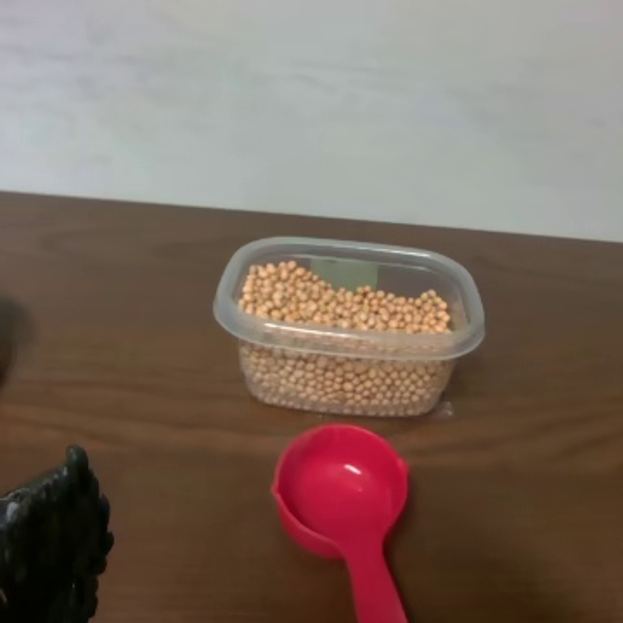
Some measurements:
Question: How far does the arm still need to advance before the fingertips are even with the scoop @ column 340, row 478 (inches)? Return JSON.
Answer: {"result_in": 6.1}

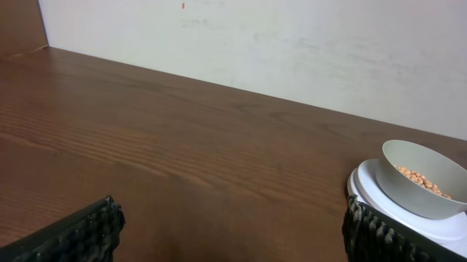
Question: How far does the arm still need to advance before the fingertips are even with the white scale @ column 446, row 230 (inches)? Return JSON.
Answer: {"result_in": 5.2}

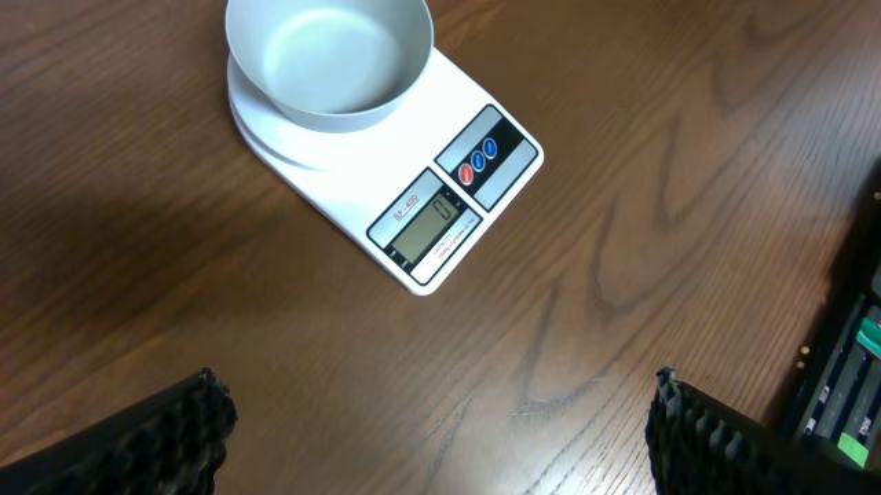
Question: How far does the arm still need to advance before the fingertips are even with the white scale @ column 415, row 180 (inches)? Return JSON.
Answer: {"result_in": 9.2}

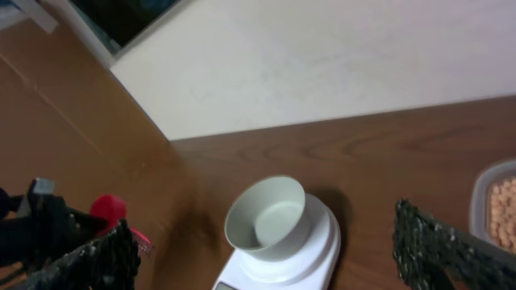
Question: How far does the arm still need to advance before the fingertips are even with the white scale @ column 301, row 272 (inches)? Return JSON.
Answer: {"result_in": 5.6}

